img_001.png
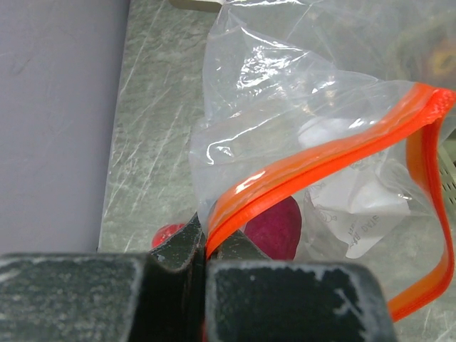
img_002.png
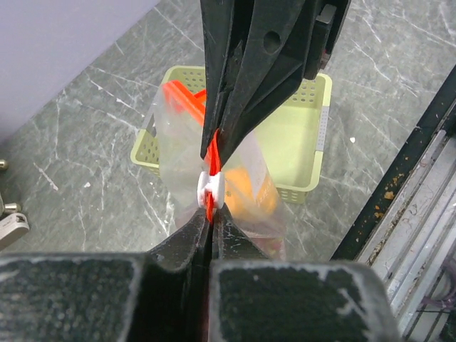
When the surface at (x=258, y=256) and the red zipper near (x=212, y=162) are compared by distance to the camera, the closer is the surface at (x=258, y=256).
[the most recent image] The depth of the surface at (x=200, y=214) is 0.12 metres.
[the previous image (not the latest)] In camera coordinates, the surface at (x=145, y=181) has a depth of 0.45 metres.
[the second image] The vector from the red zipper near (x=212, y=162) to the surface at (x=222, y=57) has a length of 0.05 metres.
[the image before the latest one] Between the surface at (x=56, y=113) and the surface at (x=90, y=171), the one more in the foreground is the surface at (x=56, y=113).
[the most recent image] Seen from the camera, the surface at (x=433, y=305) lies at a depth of 0.36 metres.
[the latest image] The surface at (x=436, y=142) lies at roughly 0.45 metres from the camera.
